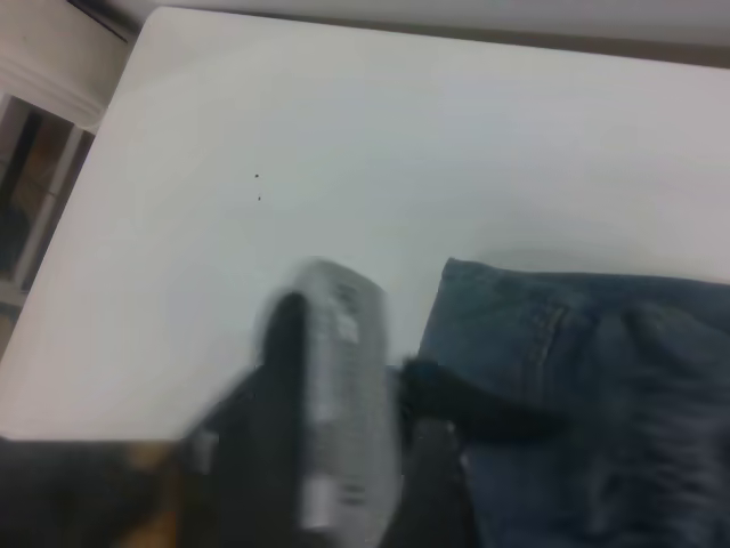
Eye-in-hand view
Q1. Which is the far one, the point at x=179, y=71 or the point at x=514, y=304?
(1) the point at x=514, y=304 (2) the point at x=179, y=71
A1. 2

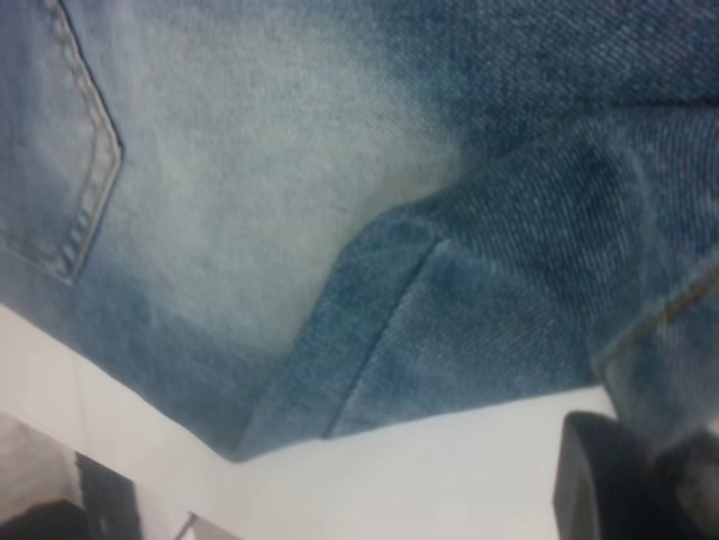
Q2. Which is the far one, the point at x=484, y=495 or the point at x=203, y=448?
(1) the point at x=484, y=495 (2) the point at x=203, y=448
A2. 2

